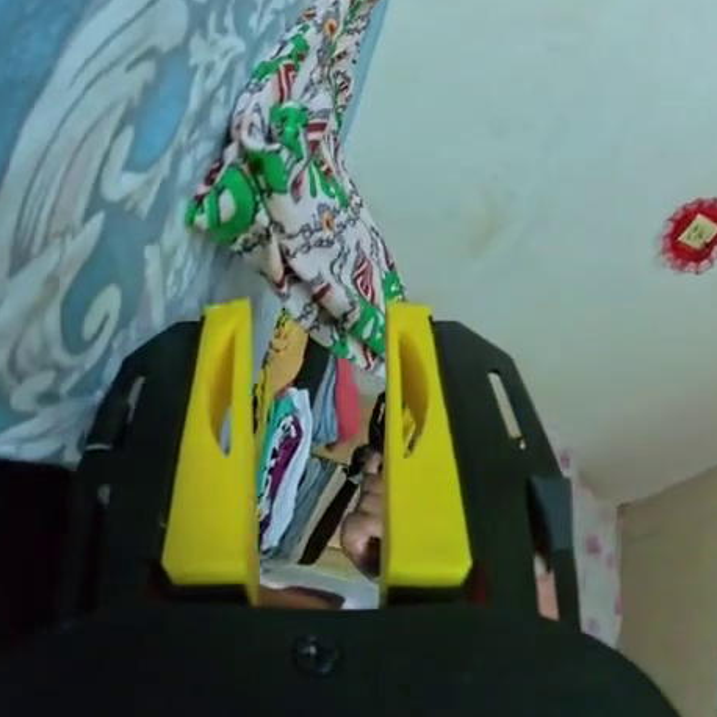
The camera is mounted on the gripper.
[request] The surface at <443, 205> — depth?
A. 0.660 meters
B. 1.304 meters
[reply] B. 1.304 meters
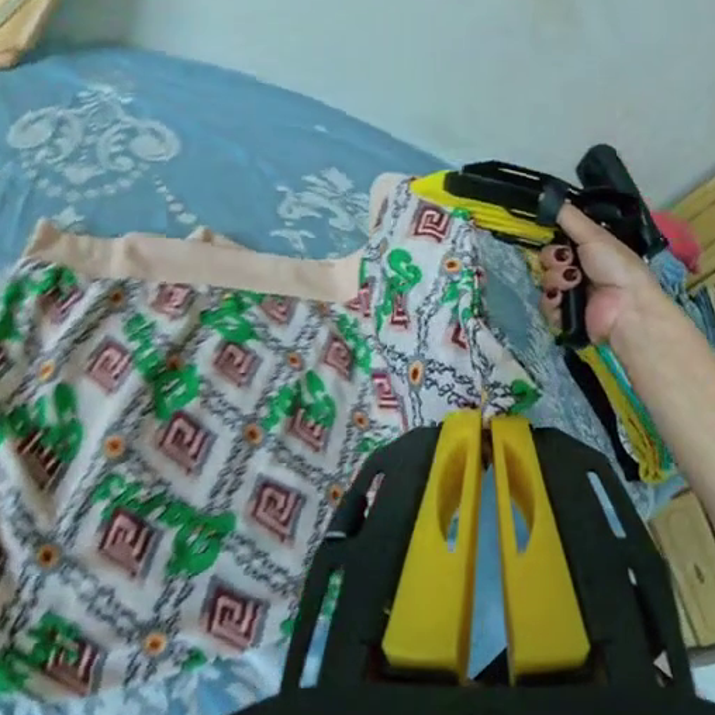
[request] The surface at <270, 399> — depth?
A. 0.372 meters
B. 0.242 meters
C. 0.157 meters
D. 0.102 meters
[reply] A. 0.372 meters
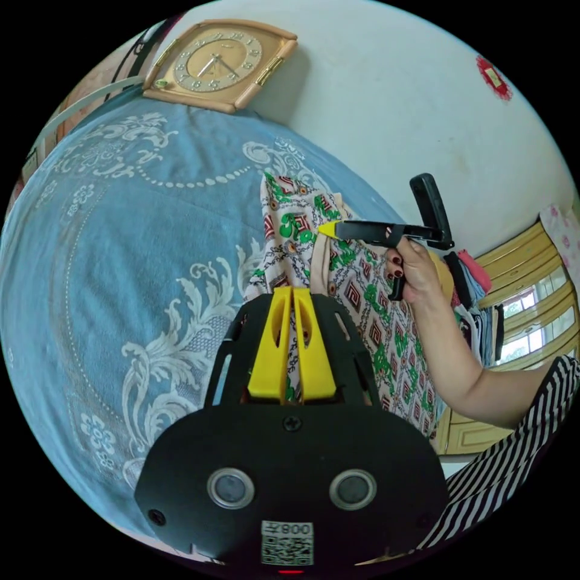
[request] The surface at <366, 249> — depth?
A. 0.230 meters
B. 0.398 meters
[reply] B. 0.398 meters
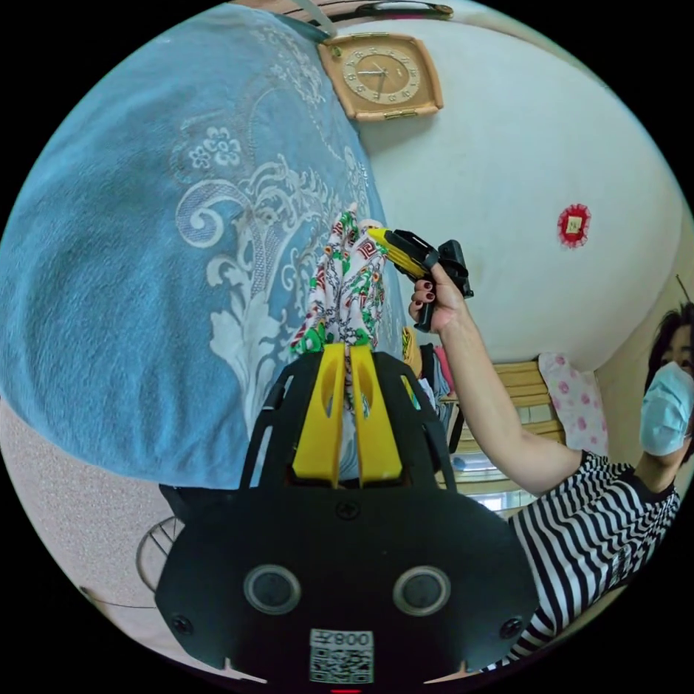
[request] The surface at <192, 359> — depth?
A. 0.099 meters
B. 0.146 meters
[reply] A. 0.099 meters
